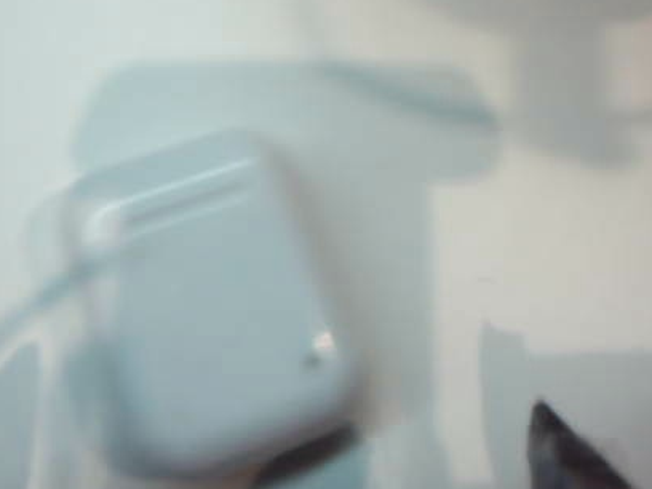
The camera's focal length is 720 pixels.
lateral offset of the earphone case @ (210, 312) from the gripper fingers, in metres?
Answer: 0.01 m to the left
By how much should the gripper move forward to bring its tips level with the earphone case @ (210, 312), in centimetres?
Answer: 4 cm
